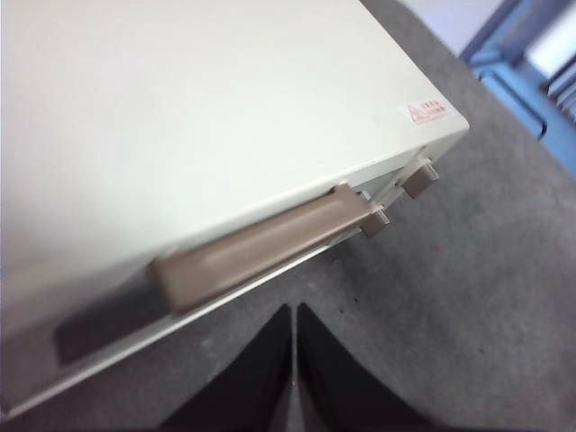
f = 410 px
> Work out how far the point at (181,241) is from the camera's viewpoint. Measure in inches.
The camera is 7.5 in from the point at (181,241).
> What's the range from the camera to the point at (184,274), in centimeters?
It's 18.9 cm away.
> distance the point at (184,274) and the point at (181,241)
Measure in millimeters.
Around 16 mm.
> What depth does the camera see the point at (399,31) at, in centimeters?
Looks like 90.6 cm.
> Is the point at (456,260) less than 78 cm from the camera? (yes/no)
Yes.
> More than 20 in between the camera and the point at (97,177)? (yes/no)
No.
